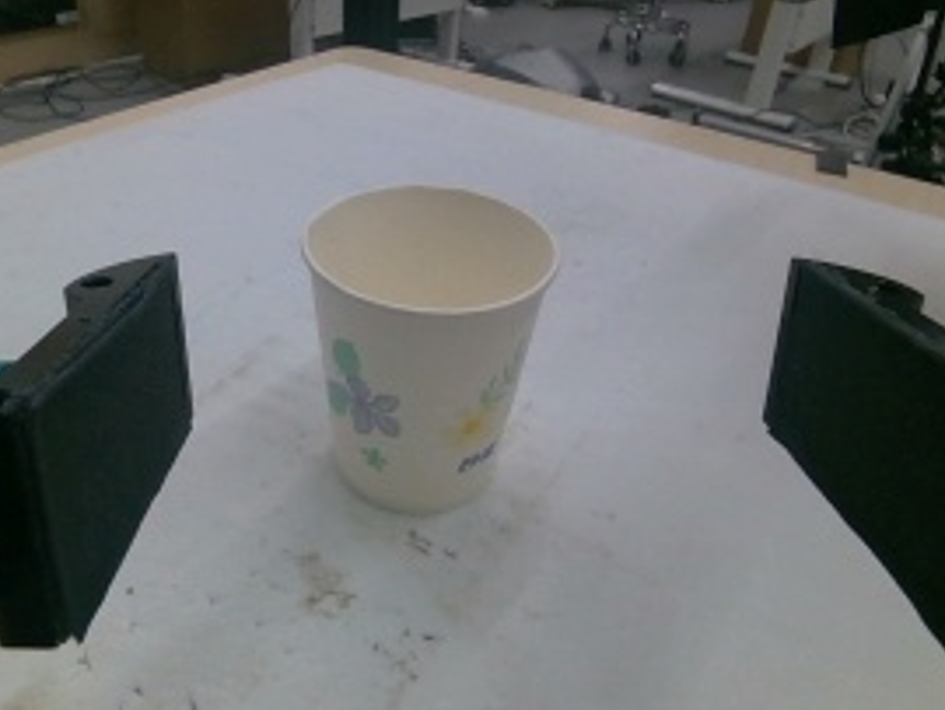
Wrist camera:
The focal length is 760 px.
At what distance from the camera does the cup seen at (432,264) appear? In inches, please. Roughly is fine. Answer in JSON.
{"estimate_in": 10}
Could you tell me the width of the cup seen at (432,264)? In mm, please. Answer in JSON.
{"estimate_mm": 57}
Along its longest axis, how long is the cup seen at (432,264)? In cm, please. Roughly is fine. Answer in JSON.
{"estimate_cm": 10}
